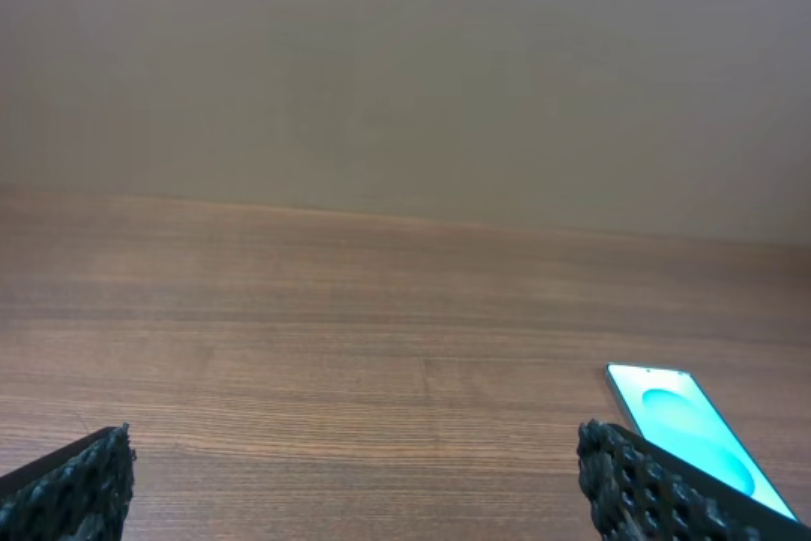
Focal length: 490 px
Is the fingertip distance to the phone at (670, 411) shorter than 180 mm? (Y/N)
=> N
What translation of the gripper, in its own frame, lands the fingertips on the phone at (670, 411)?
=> right 225 mm, down 176 mm, forward 204 mm
